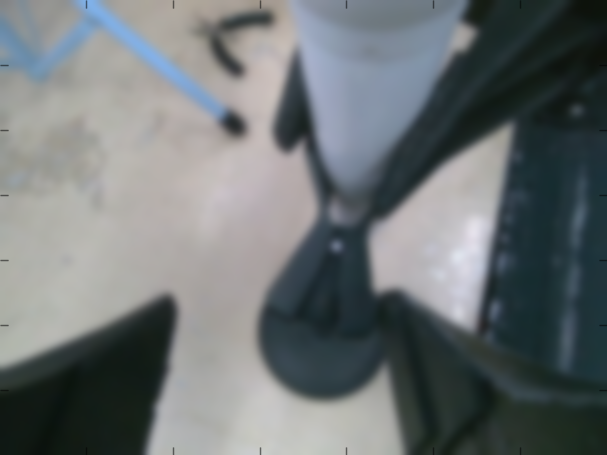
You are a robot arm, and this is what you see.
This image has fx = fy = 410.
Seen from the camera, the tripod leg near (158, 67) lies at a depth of 341 mm.
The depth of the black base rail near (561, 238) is 368 mm.
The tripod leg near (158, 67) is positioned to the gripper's left.
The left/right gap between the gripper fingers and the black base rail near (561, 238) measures 241 mm right.
